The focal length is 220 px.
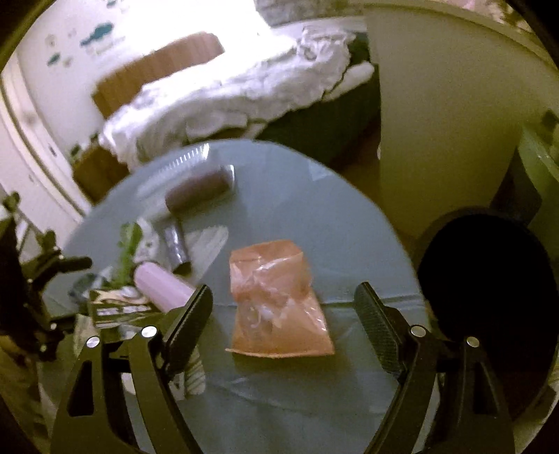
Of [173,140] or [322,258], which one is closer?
[322,258]

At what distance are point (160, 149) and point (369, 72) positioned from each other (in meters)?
0.99

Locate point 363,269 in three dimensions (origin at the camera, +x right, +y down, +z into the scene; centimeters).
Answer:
(5.4, 2.3, 13.2)

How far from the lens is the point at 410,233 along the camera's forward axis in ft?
2.23

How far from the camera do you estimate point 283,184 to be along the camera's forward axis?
7.70 inches

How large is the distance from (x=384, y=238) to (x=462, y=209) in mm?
160

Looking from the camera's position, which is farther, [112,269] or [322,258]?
[112,269]

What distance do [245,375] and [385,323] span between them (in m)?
0.09

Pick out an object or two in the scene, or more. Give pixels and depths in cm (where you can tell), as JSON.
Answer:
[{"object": "orange plastic bag", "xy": [280, 300], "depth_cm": 11.2}, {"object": "black bin", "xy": [489, 279]}]

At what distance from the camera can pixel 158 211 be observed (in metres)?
0.23

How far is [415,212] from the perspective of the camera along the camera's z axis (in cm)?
59.7

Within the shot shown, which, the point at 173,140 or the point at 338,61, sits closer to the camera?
the point at 173,140

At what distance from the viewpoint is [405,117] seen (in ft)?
1.31

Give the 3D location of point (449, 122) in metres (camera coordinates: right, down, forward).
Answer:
(0.368, -0.242, 0.319)

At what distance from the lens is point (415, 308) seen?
0.11 m

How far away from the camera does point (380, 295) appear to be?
0.12 m

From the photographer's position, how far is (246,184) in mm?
210

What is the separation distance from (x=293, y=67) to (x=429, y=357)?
3.934ft
